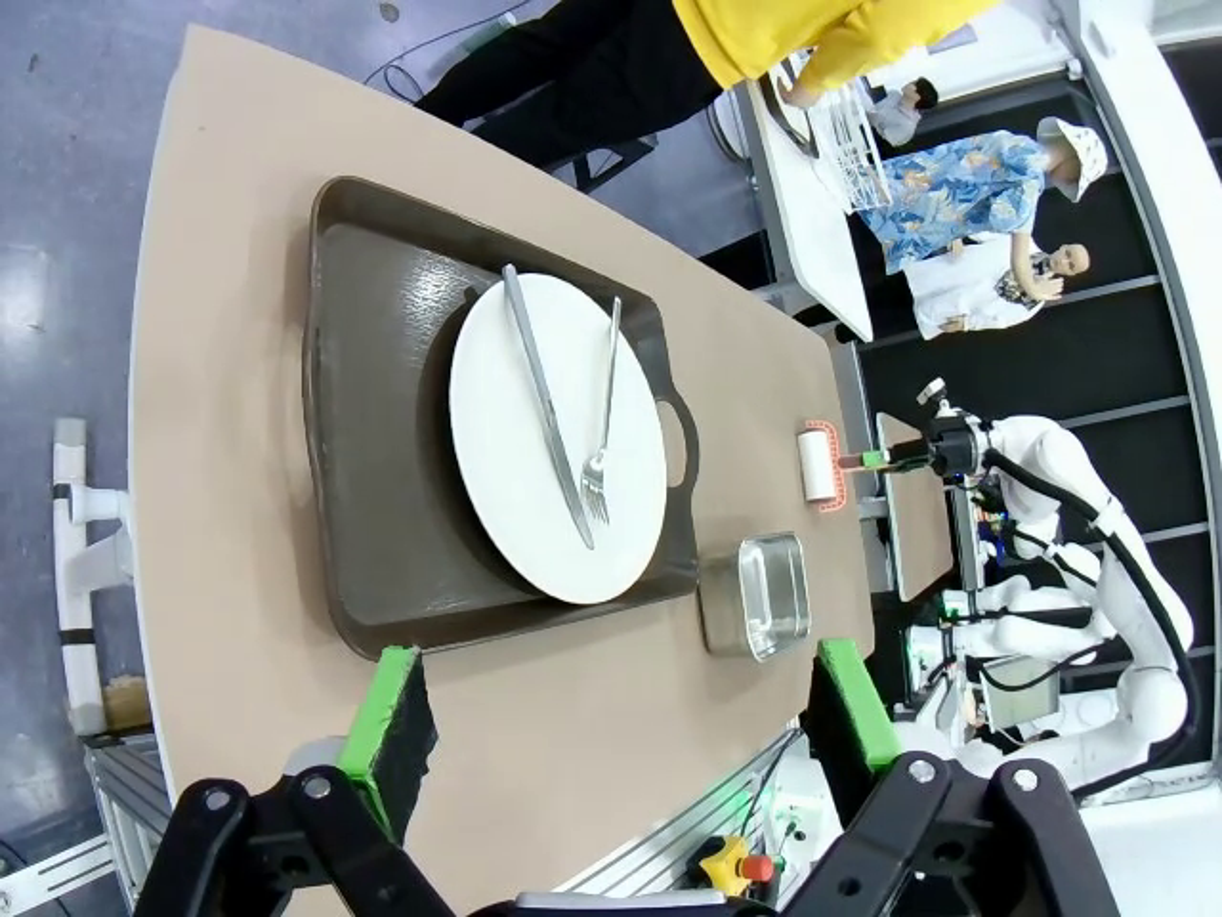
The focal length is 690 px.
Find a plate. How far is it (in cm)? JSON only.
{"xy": [506, 469], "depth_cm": 46.8}
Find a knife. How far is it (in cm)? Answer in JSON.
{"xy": [516, 297], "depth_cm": 48.9}
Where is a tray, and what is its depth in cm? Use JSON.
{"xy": [417, 574], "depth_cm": 40.9}
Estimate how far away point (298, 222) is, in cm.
37.4
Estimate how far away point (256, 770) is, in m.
0.297
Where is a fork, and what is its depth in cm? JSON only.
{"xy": [592, 472], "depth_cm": 55.1}
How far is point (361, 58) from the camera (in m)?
1.519
